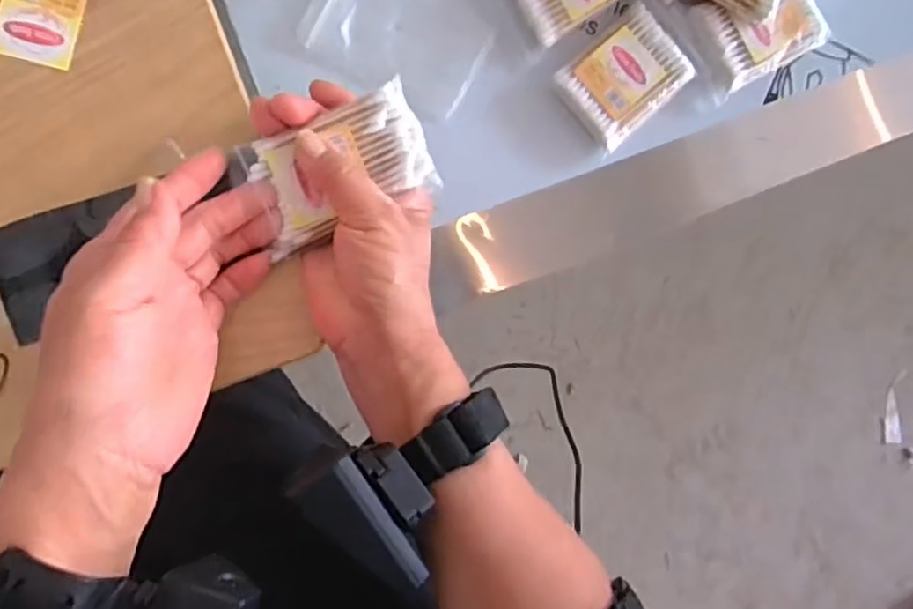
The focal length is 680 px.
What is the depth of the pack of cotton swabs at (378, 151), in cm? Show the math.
Opposite edges: (223, 189), (410, 107)
Physical span ≈ 10.2 cm
Span in the image = √((410 − 223)² + (189 − 107)²) = 204 px
Depth = focal length × physical span ÷ span in the image = 680 × 10.2 ÷ 204 = 34.0 cm
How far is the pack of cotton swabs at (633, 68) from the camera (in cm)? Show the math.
Opposite edges: (578, 117), (669, 34)
Physical span ≈ 7.6 cm
Span in the image = √((669 − 578)² + (117 − 34)²) = 123 px
Depth = focal length × physical span ÷ span in the image = 680 × 7.6 ÷ 123 = 42.0 cm
